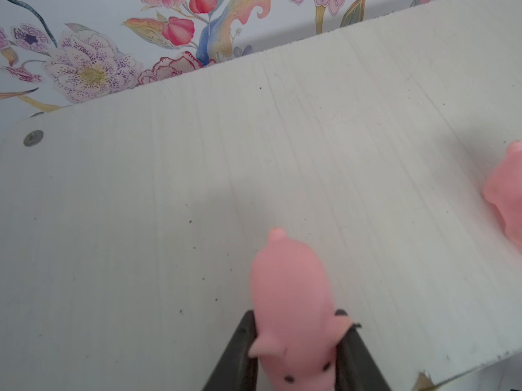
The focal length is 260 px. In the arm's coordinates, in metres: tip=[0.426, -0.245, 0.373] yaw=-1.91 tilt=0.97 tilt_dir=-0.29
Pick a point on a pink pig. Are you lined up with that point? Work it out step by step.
Pink pig: pixel (291, 305)
Where the gripper would land if lowered vertically: (294, 327)
Offset right in the image: about 0.000 m
Offset up in the image: about 0.006 m
Image right, in the arm's axes = (cos(yaw), sin(yaw)) = (cos(-1.91), sin(-1.91)) = (-0.333, -0.943)
Image up, in the arm's axes = (-sin(yaw), cos(yaw)) = (0.943, -0.333)
Move = offset right * image right + offset up * image up = 0.000 * (-0.333, -0.943) + 0.006 * (0.943, -0.333) = (0.006, -0.002) m
New position = tip + move = (0.426, -0.245) + (0.006, -0.002) = (0.432, -0.247) m
Length of the move = sqrt(0.006^2 + (-0.002)^2) = 0.006 m
Lined up (within 0.02 m)? 0.006 < 0.02, so yes
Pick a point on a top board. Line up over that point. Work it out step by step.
Top board: pixel (170, 193)
Where the gripper would land if lowered vertically: (294, 327)
Offset right in the image: about -0.068 m
Offset up in the image: about 0.062 m
Image right, in the arm's axes = (cos(yaw), sin(yaw)) = (cos(-1.91), sin(-1.91)) = (-0.333, -0.943)
Image up, in the arm's axes = (-sin(yaw), cos(yaw)) = (0.943, -0.333)
Move = offset right * image right + offset up * image up = -0.068 * (-0.333, -0.943) + 0.062 * (0.943, -0.333) = (0.081, 0.043) m
New position = tip + move = (0.426, -0.245) + (0.081, 0.043) = (0.507, -0.202) m
Length of the move = sqrt(0.081^2 + 0.043^2) = 0.092 m
Lined up before moving (within 0.02 m)? 0.092 >= 0.02, so no
